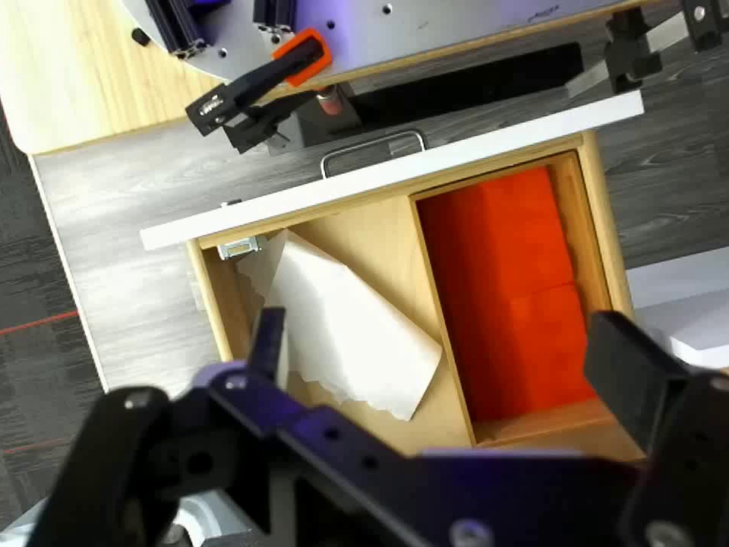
dist the white paper at [346, 334] to the point at [65, 326]	45.1 inches
est. distance the point at [510, 274] to the point at [390, 236]	5.1 inches
closer to viewer the point at [226, 459] vs the white paper at [346, 334]	the point at [226, 459]
camera-to-point at [510, 274] distance	22.9 inches
Distance (the point at [226, 459], the point at [625, 174])	53.6 inches
farther object (the point at [390, 236] | the point at [65, 326])	the point at [65, 326]
